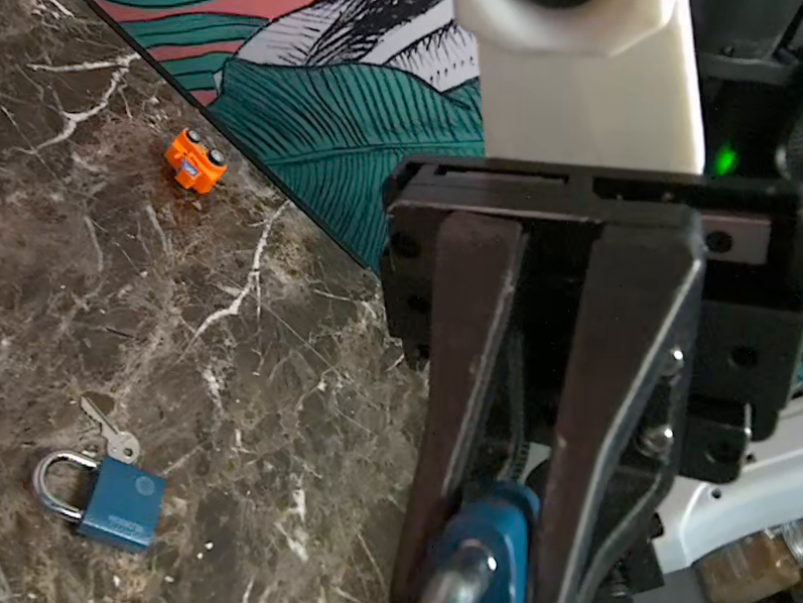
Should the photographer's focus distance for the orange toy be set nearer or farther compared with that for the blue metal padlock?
farther
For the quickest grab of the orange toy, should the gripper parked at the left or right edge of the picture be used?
left
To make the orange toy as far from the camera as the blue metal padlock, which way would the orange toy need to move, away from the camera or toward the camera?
toward the camera
